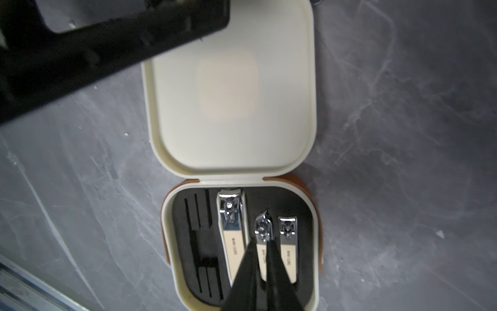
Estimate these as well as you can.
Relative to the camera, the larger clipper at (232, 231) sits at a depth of 11.9cm.
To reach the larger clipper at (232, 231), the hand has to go left.
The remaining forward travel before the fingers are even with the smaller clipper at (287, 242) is 1.5cm.
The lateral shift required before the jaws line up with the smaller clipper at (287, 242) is 2.2cm right.
